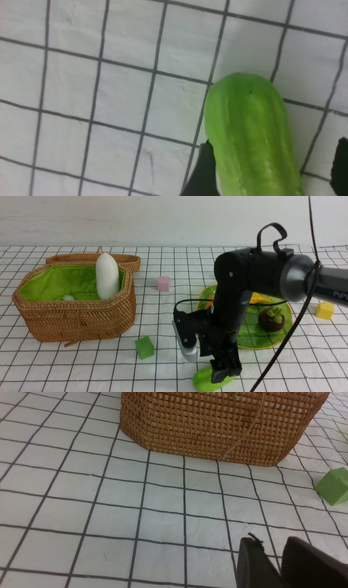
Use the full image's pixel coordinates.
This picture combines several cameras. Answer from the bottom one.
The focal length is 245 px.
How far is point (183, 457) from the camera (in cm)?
33.9
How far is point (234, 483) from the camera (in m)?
0.32
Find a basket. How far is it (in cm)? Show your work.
Pixel: (217, 424)
Opposite edges: (120, 429), (305, 429)
Size in the image = 305 - 120 = 185 px
True size ≈ 25.4 cm
Distance from the camera = focal length * true size / size in the image = 245 * 25.4 / 185 = 33.6 cm
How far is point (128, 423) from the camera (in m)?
0.33
